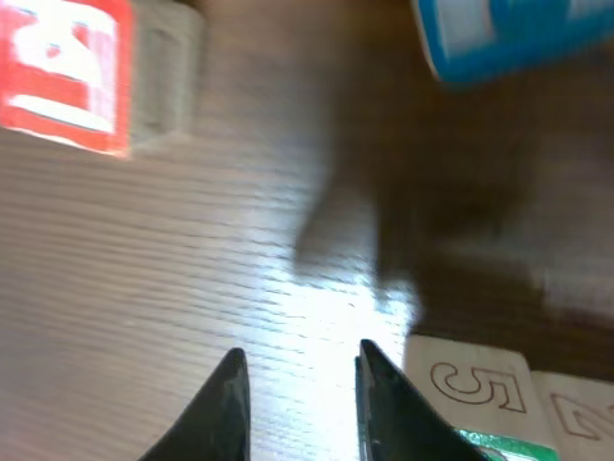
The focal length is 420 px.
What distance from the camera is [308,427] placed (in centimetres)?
13.6

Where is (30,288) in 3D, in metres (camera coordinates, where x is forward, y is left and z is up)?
(0.148, 0.102, -0.021)

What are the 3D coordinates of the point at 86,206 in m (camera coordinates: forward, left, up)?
(0.128, 0.070, 0.007)

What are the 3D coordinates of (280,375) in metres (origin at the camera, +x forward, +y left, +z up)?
(0.132, 0.008, -0.046)

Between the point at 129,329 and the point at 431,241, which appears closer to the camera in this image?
the point at 431,241

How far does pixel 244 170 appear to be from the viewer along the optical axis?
111 millimetres

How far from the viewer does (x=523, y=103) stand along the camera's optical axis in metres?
0.09

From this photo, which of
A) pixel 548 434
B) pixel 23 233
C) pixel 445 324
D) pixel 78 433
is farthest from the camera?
pixel 78 433

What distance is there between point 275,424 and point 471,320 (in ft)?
0.24

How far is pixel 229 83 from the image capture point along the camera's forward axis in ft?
0.34

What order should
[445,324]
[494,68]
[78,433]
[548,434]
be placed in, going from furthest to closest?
[78,433], [445,324], [548,434], [494,68]

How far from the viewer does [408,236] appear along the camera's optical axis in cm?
10.6

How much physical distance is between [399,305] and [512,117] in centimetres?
5.4

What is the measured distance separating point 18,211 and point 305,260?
3.96 inches

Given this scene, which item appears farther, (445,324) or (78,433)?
(78,433)

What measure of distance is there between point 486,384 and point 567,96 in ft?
0.22

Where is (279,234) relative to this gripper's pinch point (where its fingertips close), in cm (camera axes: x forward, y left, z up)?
(2.0, 0.4, 3.3)

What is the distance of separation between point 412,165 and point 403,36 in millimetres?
29

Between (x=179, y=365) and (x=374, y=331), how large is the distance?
7.0 centimetres

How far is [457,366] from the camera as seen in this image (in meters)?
0.10

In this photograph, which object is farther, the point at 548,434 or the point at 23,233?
the point at 23,233

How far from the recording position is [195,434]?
2.27 inches

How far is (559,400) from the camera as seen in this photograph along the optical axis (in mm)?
103

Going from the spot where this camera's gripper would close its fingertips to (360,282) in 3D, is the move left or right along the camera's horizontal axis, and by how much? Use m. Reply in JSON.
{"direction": "right", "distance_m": 0.018}

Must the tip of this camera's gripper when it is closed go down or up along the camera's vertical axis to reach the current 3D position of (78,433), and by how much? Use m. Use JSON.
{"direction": "down", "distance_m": 0.051}

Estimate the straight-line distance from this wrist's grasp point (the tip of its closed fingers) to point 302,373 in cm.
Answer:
3.6

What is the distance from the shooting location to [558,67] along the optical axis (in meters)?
0.09
